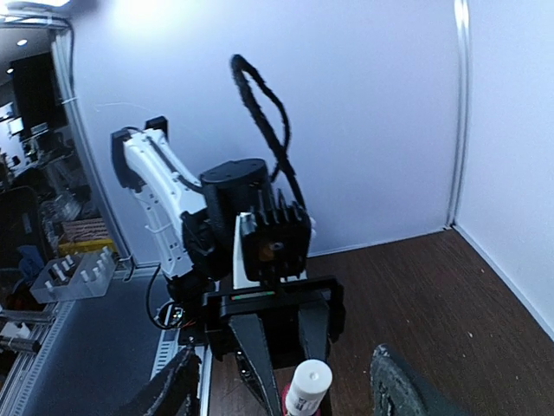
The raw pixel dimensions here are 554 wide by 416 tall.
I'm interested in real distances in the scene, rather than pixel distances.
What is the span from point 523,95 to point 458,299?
1.589 feet

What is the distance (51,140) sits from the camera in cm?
65.7

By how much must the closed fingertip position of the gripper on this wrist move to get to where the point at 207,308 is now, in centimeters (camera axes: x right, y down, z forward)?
(-5.2, 1.6, 9.6)

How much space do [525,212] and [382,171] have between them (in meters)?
0.39

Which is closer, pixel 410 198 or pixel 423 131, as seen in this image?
pixel 423 131

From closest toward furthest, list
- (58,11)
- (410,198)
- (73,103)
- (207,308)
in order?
(207,308) → (58,11) → (73,103) → (410,198)

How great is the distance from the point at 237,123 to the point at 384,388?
64.8 centimetres

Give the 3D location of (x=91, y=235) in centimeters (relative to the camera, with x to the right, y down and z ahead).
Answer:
(-63.5, 9.8, 84.1)

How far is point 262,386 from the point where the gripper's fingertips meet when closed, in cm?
6.7

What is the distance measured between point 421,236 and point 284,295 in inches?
28.32

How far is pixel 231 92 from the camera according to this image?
0.63 m

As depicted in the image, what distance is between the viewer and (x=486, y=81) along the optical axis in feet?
1.88

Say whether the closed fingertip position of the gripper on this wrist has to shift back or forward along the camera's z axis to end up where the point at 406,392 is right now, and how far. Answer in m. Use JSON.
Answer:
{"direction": "back", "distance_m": 0.029}

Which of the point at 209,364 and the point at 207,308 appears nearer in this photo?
the point at 207,308

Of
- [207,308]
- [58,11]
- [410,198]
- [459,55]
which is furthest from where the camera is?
[410,198]

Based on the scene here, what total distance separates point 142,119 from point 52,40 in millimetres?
330

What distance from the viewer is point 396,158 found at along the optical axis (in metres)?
0.74

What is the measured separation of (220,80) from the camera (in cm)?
61.0

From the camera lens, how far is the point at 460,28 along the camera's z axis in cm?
57.4

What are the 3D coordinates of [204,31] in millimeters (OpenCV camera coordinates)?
(-168, -383, 553)

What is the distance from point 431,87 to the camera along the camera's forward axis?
659 millimetres

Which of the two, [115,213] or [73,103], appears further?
[115,213]

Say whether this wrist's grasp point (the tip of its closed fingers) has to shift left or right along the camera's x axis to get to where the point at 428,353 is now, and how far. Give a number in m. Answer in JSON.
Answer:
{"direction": "right", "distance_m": 0.280}

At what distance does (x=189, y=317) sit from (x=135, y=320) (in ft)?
0.53

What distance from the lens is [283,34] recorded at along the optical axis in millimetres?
575

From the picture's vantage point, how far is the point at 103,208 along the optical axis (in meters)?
0.71

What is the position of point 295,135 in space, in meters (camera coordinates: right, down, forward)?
(0.035, -0.168, 0.689)
